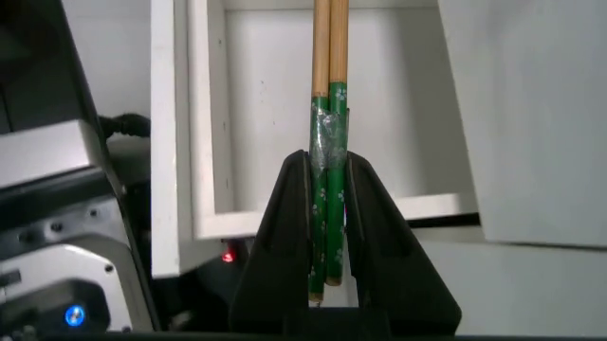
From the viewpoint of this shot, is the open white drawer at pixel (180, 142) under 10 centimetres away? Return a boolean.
false
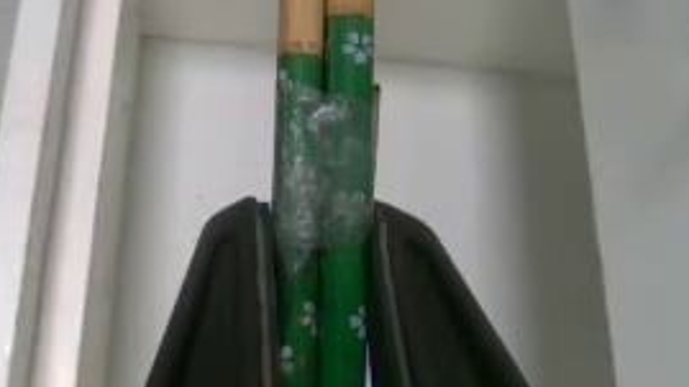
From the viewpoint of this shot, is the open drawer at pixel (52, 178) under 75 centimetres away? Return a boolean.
true
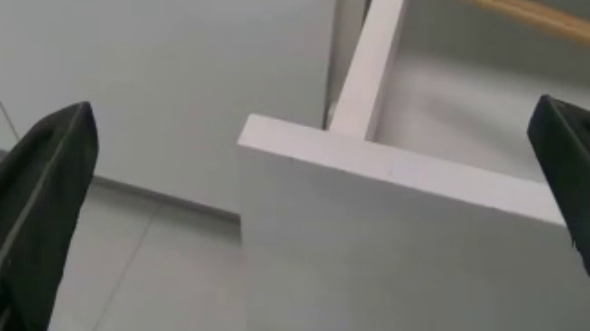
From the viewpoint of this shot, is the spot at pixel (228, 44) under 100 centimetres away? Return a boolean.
true
